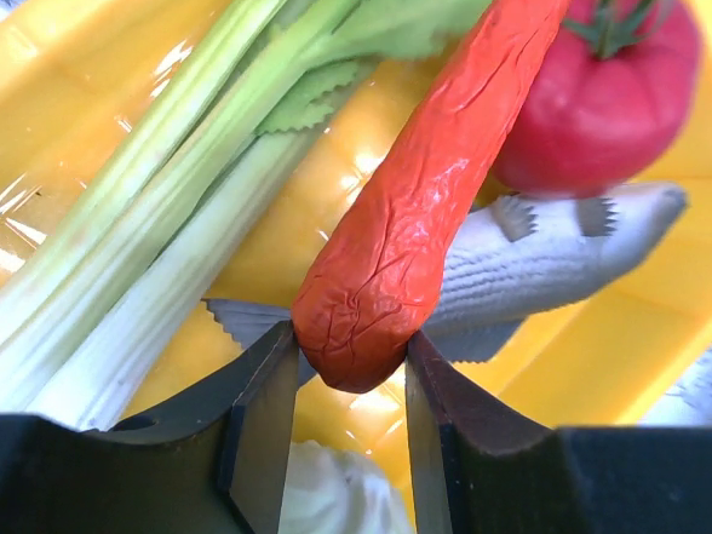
Q1. Which is further off, pixel [537, 390] or pixel [510, 24]?
A) pixel [537, 390]
B) pixel [510, 24]
A1. A

Q2. Find the depth of pixel [302, 527].
A) 15 cm
B) 23 cm
C) 36 cm
A2. A

Q3. Distance of pixel [527, 87] from camera < 10 cm?
A) Yes
B) No
A3. B

